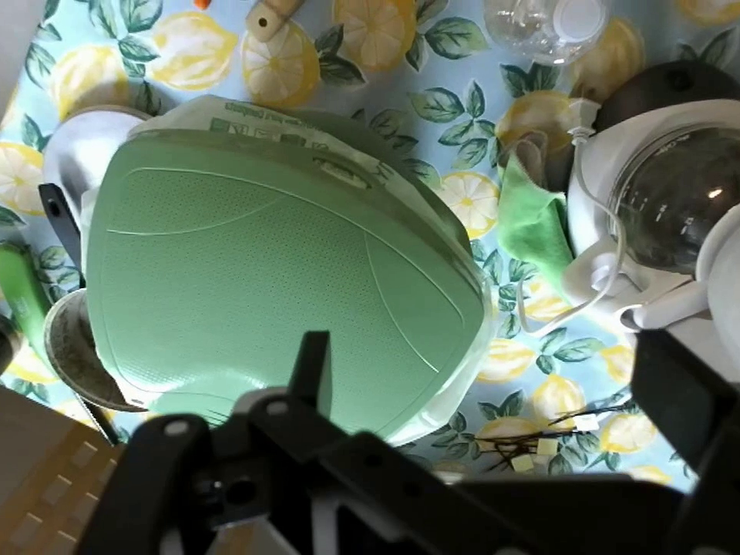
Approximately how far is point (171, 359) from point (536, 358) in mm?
431

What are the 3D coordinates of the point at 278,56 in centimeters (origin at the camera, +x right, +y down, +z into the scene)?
(-8.4, -20.3, 52.2)

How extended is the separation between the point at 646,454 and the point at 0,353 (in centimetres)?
78.4

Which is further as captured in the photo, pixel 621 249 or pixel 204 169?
pixel 621 249

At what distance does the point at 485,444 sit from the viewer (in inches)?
28.58

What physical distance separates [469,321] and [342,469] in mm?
324

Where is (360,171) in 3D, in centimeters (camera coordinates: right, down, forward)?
(-0.6, -7.1, 38.2)

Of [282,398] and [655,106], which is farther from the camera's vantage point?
[655,106]

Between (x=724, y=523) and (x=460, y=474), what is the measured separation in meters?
0.716

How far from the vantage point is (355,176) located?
37.7 cm

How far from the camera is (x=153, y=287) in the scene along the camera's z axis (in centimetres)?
37.7

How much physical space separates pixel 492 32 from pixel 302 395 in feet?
1.533

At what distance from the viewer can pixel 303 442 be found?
104 mm

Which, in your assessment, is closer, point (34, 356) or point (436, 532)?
point (436, 532)

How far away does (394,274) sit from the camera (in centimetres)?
38.0

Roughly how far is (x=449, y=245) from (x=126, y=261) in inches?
8.47

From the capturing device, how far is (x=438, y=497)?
8.3 cm

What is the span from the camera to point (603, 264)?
50.6cm

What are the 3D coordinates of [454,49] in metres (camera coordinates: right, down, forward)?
(0.077, -0.208, 0.516)

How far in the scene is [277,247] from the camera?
14.42 inches

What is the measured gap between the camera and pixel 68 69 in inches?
20.94

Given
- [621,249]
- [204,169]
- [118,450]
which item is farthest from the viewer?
[118,450]

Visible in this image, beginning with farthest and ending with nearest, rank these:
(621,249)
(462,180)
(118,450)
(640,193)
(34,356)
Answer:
1. (118,450)
2. (34,356)
3. (462,180)
4. (640,193)
5. (621,249)
